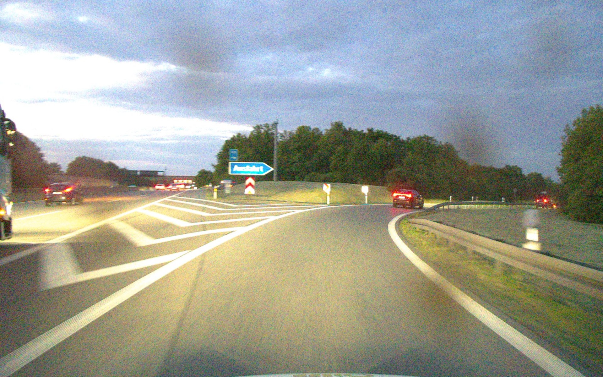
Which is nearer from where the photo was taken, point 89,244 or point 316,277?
point 316,277

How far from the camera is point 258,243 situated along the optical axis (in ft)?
41.3

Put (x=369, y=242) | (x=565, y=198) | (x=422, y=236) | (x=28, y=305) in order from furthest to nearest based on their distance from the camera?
(x=565, y=198)
(x=422, y=236)
(x=369, y=242)
(x=28, y=305)

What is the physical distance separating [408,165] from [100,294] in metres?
74.1

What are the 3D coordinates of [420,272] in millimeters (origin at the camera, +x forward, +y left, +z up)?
(9390, -2118, -1536)

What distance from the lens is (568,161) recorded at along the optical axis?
62.6 metres

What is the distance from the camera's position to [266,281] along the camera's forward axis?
7.93 metres

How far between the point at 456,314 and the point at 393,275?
8.62 feet

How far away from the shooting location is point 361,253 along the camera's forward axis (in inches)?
461

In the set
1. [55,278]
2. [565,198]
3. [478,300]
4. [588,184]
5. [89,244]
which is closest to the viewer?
[478,300]

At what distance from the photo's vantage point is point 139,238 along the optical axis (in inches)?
513

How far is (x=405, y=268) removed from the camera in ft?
32.2

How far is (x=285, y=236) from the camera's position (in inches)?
571

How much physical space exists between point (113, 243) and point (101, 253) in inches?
60.0

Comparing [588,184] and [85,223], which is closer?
[85,223]

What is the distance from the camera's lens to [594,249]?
54.4 feet

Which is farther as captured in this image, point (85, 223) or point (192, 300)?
point (85, 223)

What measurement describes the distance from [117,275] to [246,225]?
9.15 metres

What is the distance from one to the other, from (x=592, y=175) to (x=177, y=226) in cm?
4611

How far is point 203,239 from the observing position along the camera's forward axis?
12.8 m

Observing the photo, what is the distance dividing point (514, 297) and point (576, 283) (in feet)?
4.91

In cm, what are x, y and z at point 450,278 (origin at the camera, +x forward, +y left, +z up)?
(899, -256, -157)

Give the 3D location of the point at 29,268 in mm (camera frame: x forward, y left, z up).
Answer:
(8774, 4788, -1367)
